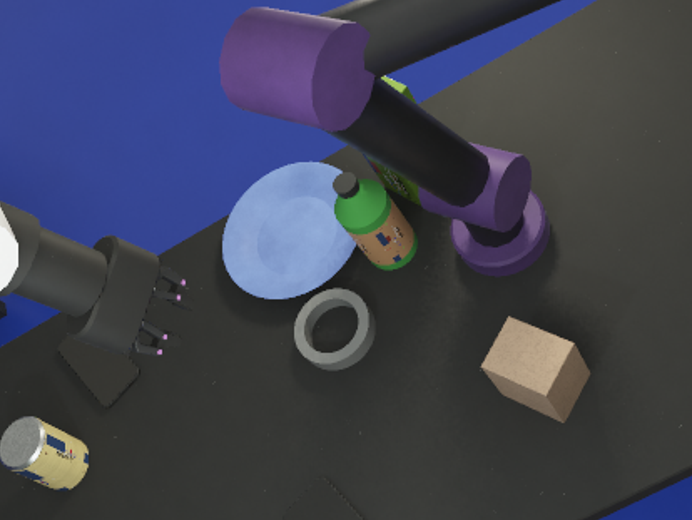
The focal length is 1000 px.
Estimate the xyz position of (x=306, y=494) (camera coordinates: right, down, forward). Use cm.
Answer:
(-4.8, 28.4, 122.7)

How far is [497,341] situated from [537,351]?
1.82 inches

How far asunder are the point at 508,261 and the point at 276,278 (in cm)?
33.1

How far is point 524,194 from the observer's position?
118.6cm

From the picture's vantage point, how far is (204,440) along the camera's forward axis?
4.345 feet

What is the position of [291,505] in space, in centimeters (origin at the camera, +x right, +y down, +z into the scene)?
(-6.7, 29.9, 122.8)

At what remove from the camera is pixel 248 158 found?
8.498ft

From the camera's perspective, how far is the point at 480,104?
4.582 ft

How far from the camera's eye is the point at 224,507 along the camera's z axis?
1270mm

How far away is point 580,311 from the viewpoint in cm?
120.8

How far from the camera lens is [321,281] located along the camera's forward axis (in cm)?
133.8

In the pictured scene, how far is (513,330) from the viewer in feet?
3.696

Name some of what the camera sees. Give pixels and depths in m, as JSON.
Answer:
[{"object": "can", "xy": [44, 453], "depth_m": 1.292}, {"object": "plate", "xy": [286, 233], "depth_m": 1.421}, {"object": "bottle", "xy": [373, 221], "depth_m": 1.231}]
